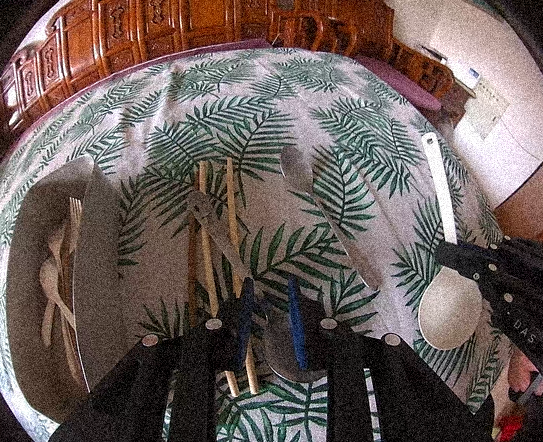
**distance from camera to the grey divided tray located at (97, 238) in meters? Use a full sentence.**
The grey divided tray located at (97, 238) sits about 0.111 m away.

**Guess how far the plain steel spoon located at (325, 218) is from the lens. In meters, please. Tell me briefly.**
Roughly 0.171 m.

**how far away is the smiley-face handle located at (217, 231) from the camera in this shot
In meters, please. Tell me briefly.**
Around 0.154 m.

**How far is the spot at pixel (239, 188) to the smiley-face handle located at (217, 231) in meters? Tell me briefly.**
Approximately 0.045 m.

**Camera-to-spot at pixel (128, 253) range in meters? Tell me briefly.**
Its depth is about 0.141 m.

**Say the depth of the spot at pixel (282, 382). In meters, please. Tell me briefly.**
I'd say 0.108 m.

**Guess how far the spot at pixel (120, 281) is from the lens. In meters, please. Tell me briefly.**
I'd say 0.128 m.

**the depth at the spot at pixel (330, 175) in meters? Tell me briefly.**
That's 0.197 m.

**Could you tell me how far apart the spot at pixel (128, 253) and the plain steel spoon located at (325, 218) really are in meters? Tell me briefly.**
Best guess: 0.167 m.

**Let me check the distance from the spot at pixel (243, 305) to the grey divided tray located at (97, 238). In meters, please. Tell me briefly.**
Just about 0.115 m.

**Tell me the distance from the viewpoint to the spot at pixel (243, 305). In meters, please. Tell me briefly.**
About 0.095 m.

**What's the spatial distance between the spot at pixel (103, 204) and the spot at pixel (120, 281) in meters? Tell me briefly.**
roughly 0.062 m

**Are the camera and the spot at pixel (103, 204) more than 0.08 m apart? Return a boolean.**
true

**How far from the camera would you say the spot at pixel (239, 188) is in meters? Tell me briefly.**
I'd say 0.179 m.

